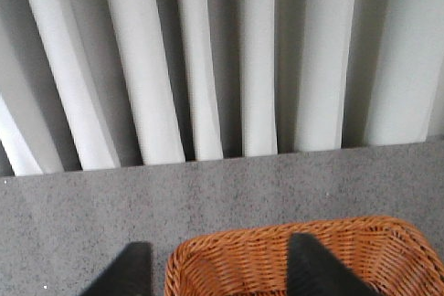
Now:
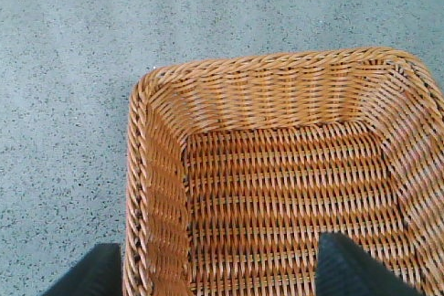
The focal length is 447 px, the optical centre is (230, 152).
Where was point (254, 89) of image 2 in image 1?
[272, 254]
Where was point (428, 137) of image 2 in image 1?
[431, 295]
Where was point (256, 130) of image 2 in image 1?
[277, 291]
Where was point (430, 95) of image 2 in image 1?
[427, 257]
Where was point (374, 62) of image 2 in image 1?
[374, 229]
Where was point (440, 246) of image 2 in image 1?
out of view
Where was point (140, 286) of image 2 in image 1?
out of view
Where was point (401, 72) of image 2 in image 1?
[399, 237]
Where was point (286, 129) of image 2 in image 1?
hidden
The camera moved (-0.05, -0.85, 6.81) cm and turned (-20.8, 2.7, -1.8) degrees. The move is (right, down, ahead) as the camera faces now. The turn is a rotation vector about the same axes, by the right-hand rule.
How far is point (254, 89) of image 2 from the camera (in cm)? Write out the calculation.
In image 1: (272, 254)
Lens distortion: small
With the camera's turn undone = (272, 254) rotated by (20.8, -2.7, 1.8) degrees = (249, 90)
Parallax in x = 249 - 254 = -5 px, too small to triangulate
Estimated depth ~ 38.7 cm
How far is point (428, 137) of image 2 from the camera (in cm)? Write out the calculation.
In image 1: (431, 295)
Lens distortion: small
With the camera's turn undone = (431, 295) rotated by (20.8, -2.7, 1.8) degrees = (395, 132)
Parallax in x = 395 - 428 = -33 px
Pixels from centre = 395 - 230 = 165 px
Depth = (focal length * move right - pixels from centre * move ahead) / parallax = (447 * (-0.05) - 165 * 6.81) / (-33) = (-22.35 - 1123.65) / (-33) = -1146 / (-33) = 34.7 cm
